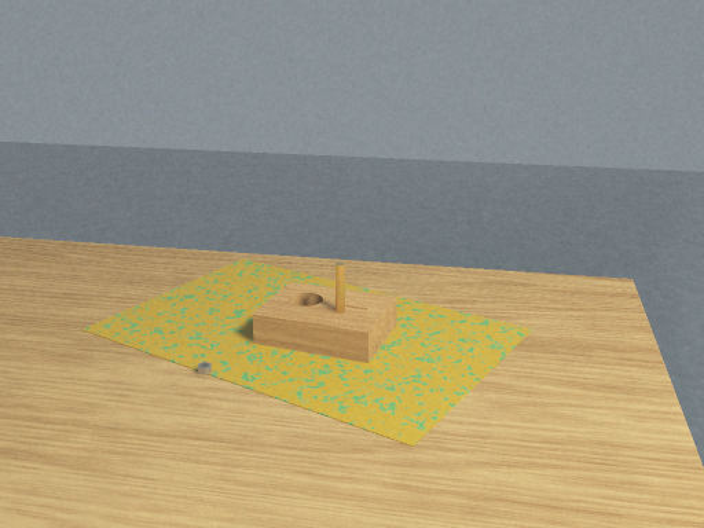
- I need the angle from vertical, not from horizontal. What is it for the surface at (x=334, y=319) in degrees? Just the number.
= 87
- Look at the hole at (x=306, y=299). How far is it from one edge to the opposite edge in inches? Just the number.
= 1.4
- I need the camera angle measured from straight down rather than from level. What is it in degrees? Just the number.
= 70
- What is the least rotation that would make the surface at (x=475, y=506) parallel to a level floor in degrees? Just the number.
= 0
